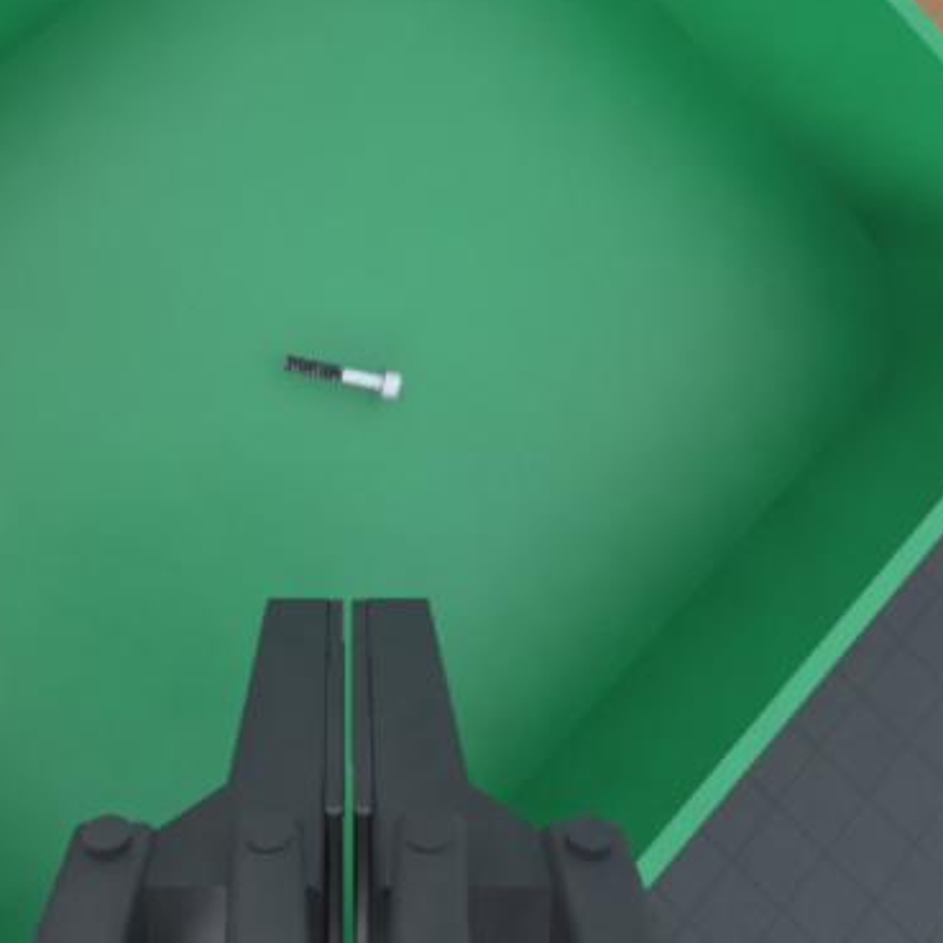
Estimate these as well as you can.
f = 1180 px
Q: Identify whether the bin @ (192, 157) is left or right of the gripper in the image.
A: Should be left.
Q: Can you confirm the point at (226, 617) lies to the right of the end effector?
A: No.
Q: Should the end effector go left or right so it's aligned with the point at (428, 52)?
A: Looks like right.
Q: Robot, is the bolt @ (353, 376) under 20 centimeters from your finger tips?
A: Yes.
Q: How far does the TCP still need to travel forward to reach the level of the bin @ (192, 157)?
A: That'd be 13.6 centimeters.
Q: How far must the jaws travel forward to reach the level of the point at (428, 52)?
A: Still 15.9 centimeters.
